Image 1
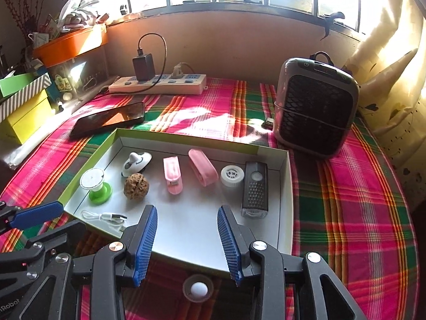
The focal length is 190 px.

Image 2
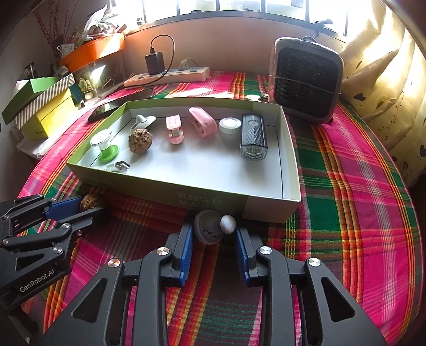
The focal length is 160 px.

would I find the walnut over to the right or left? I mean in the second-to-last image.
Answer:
Left.
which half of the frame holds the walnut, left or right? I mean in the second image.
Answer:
Left.
